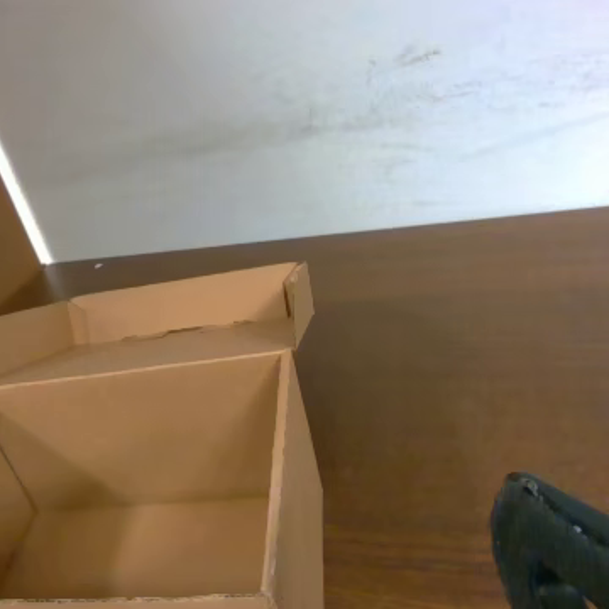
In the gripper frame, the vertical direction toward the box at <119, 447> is down.
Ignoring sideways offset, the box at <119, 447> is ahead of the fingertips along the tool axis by 18 centimeters.
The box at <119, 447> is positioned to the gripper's left.
